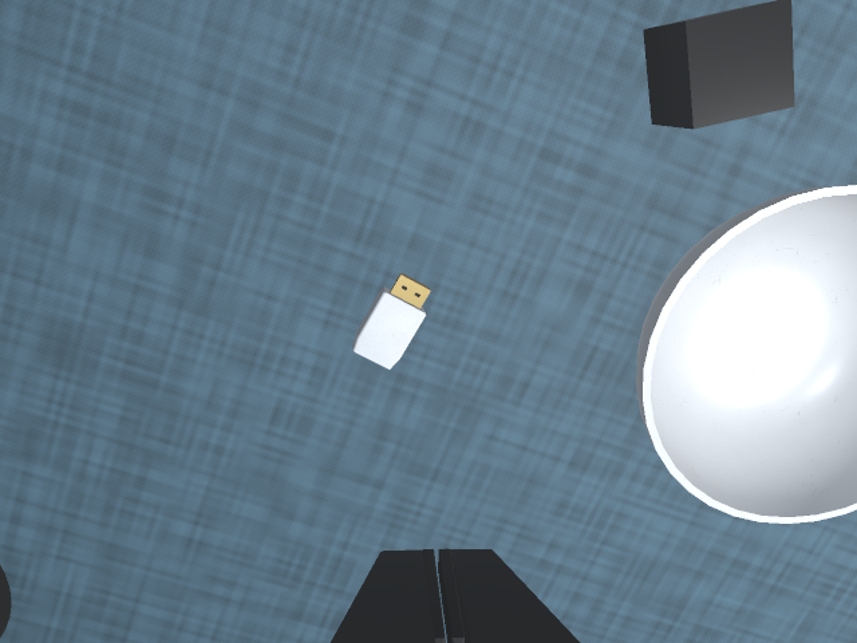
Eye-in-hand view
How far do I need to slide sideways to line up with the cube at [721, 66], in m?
Right 0.108 meters.
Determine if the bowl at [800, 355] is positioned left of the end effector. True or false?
False.
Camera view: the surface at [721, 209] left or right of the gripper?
Right.
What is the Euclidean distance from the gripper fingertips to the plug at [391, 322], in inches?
7.0 inches.
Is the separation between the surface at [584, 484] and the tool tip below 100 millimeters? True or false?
False.
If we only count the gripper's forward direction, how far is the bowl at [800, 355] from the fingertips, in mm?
186 millimeters.
